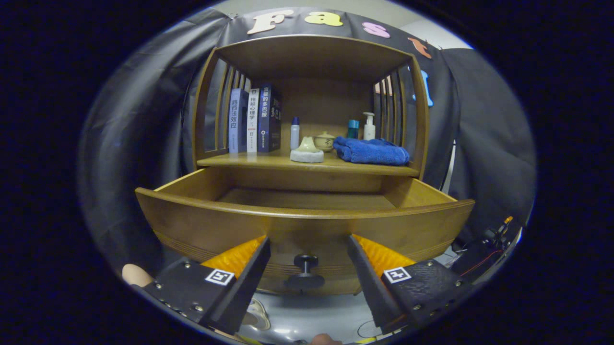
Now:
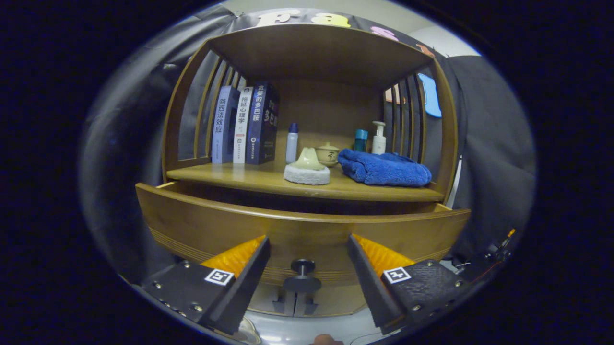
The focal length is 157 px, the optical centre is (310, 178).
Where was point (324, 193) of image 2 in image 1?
[319, 168]
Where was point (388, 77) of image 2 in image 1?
[376, 73]
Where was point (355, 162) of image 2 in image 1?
[344, 146]
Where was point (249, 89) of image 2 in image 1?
[256, 90]
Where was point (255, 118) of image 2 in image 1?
[263, 114]
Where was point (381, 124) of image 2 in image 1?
[370, 115]
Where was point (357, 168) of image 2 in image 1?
[345, 150]
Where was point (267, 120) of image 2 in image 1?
[273, 116]
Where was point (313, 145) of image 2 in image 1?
[312, 134]
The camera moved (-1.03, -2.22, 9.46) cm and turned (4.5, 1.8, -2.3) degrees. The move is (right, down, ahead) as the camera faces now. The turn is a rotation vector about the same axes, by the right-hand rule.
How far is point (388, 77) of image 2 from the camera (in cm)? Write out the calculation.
In image 1: (376, 73)
Lens distortion: too large to triangulate
Depth ≈ 35.8 cm
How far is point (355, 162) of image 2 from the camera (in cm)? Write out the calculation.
In image 1: (344, 146)
Lens distortion: too large to triangulate
Depth ≈ 29.4 cm
